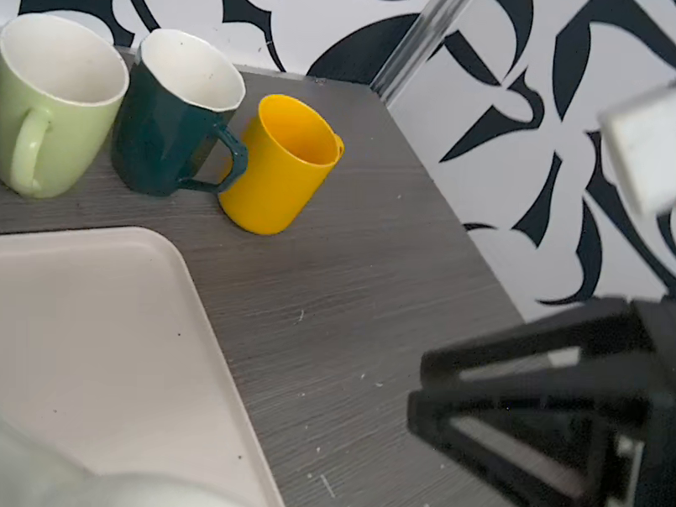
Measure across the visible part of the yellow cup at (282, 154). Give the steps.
Real span ~ 11.9 cm
Opposite edges: (234, 221), (314, 111)
Span in pixels = sqrt((314 - 234)**2 + (221 - 111)**2) = 136 px
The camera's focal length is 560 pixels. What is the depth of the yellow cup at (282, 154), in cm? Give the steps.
Depth = focal length * real span / span in pixels = 560 * 11.9 / 136 = 49.0 cm
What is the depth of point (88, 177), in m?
0.472
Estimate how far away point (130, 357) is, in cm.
39.2
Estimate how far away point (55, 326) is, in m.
0.376
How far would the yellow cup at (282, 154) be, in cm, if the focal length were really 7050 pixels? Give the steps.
Depth = focal length * real span / span in pixels = 7050 * 11.9 / 136 = 616.9 cm
